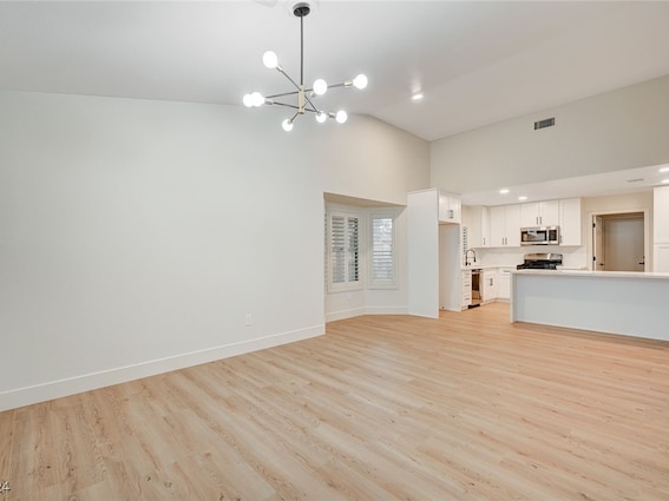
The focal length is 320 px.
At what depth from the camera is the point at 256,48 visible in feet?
9.08

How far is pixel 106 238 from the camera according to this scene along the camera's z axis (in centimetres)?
311

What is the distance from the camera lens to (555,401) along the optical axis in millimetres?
2777

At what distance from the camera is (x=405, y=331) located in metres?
5.17

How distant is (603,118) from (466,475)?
18.7ft

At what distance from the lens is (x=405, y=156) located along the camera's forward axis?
6.58 m

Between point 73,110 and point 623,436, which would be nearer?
point 623,436

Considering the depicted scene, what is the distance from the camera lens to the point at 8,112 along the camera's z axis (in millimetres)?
2642

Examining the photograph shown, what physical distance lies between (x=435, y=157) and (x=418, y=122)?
1.28m

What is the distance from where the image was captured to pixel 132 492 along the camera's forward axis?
67.2 inches

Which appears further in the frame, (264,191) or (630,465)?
(264,191)

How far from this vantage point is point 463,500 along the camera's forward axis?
5.49ft

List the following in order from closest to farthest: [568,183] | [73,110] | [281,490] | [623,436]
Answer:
1. [281,490]
2. [623,436]
3. [73,110]
4. [568,183]

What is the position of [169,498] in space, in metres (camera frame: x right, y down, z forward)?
(-0.88, 1.32, 1.67)

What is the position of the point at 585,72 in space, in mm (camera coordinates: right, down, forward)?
(3325, -2369, 4424)

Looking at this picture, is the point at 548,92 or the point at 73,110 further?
the point at 548,92

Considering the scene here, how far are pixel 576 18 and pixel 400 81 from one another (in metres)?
1.65

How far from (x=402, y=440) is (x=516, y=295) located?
15.0 feet

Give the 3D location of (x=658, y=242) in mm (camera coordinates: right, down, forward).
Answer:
(5746, -148, 5976)

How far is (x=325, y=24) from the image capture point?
260 cm

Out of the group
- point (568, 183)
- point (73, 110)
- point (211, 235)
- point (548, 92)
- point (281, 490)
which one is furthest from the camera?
point (568, 183)

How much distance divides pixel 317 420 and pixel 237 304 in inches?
79.4

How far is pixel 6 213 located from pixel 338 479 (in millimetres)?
3346
